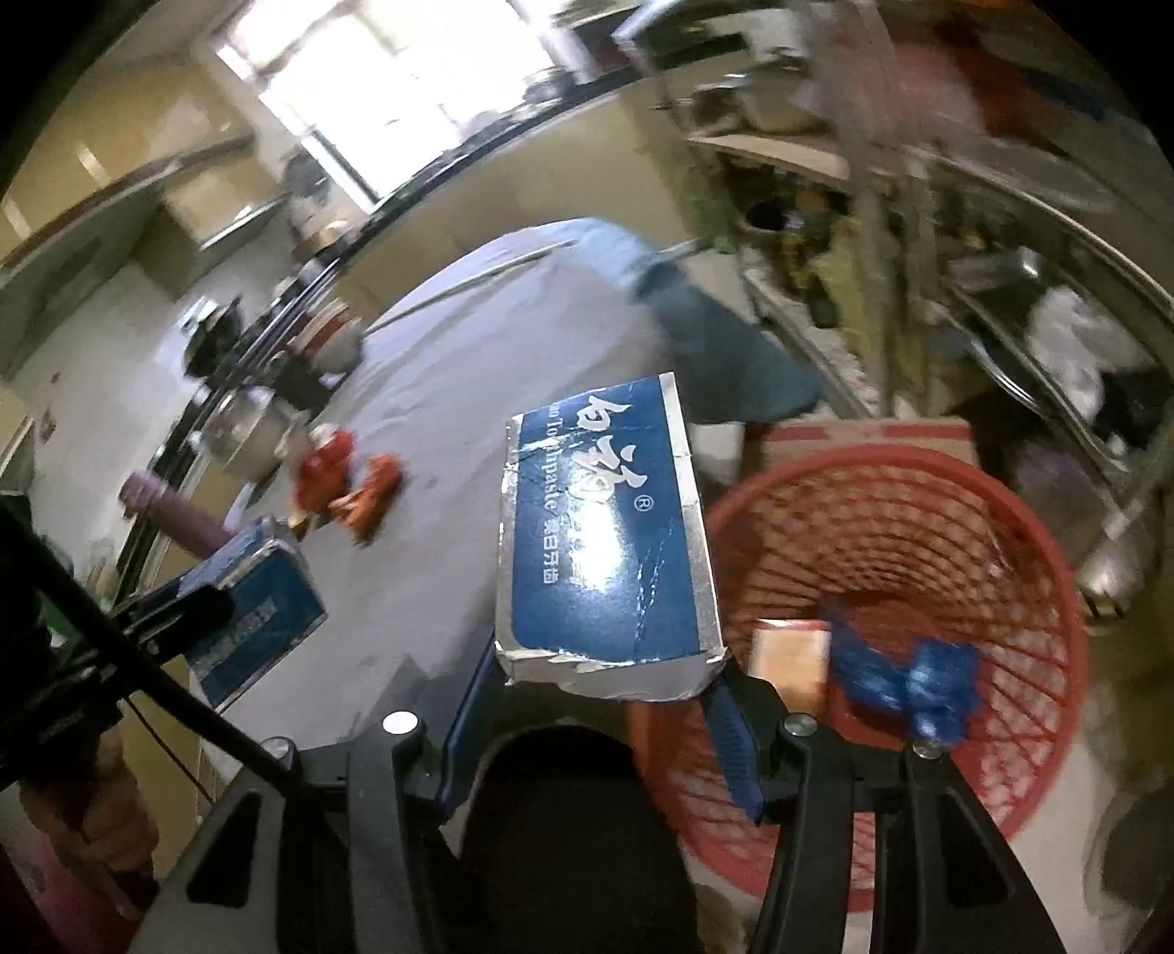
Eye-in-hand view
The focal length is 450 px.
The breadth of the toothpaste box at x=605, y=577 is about 0.051 metres.
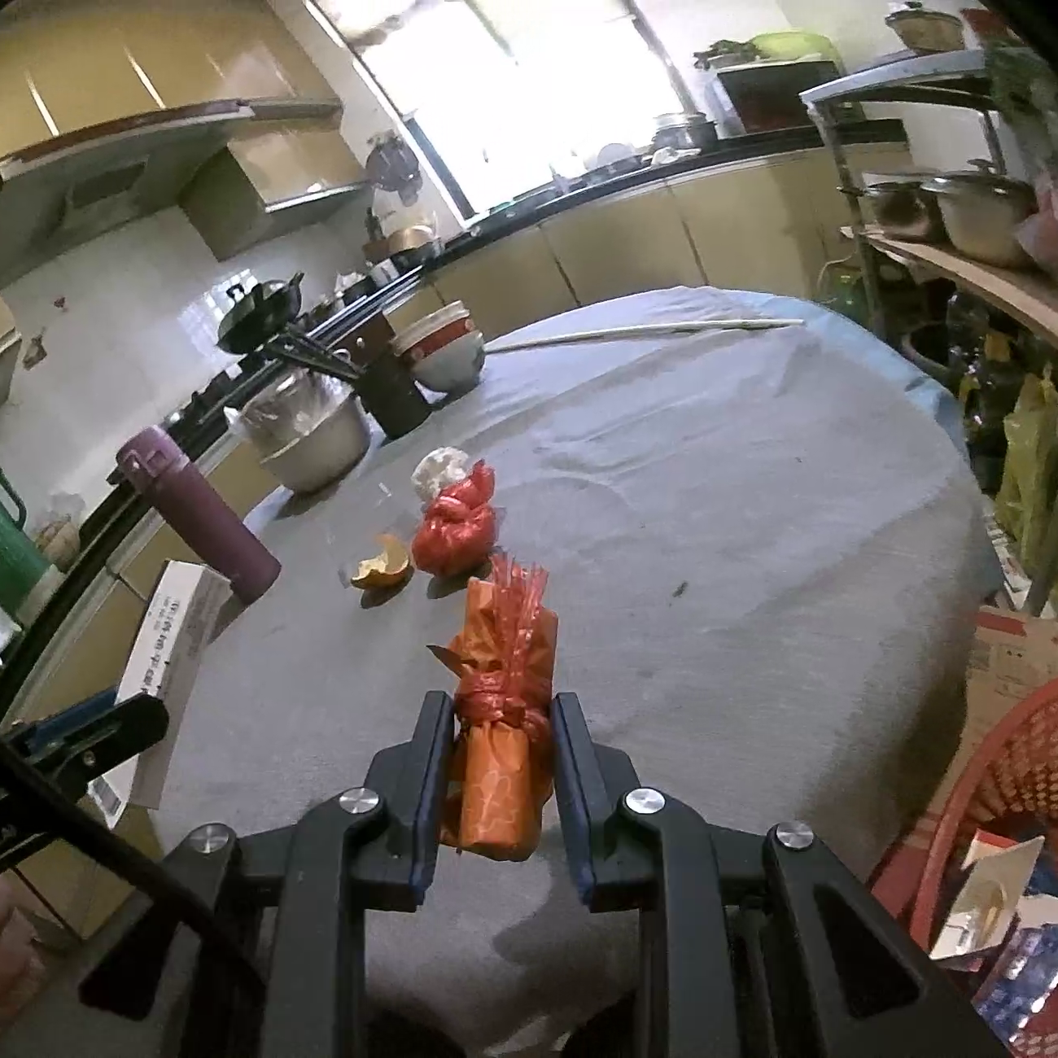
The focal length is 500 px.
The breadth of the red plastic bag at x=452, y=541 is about 0.050 metres.
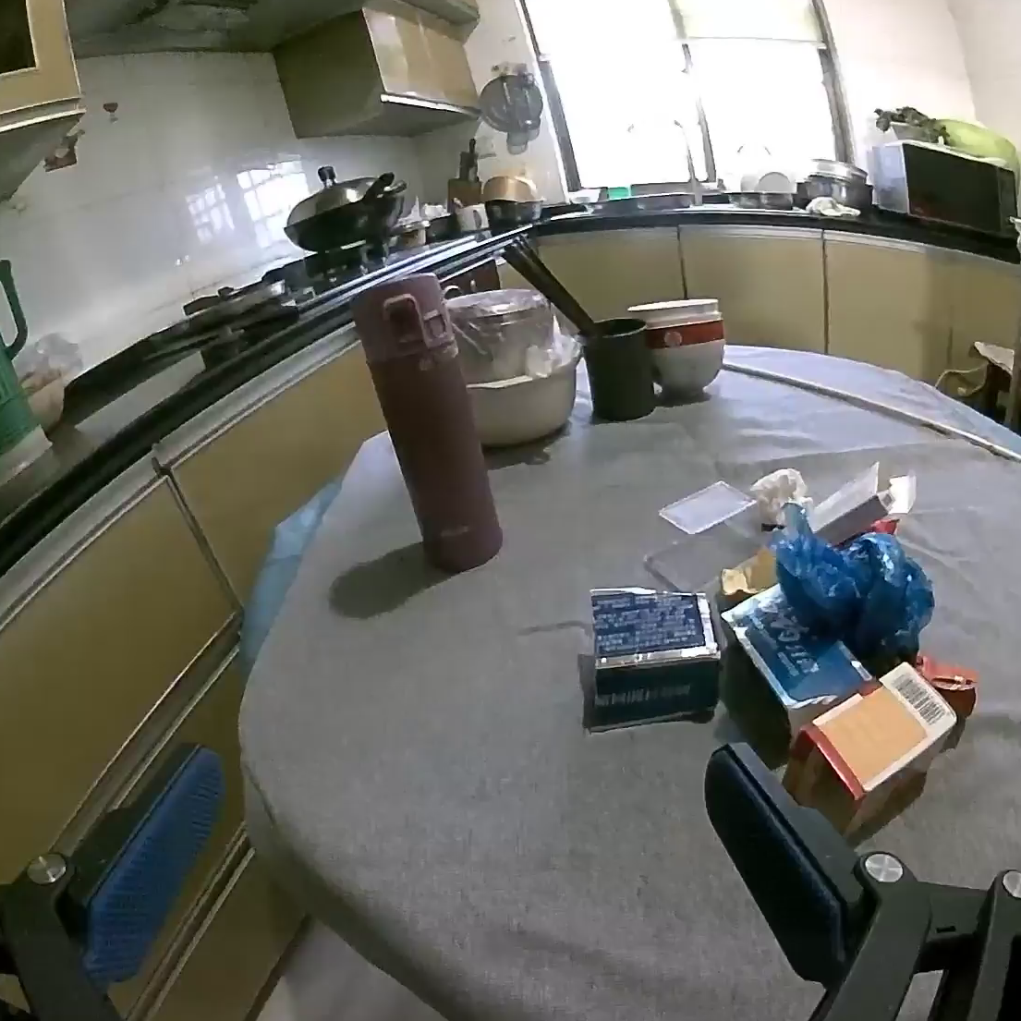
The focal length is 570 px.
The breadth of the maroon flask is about 0.059 metres.
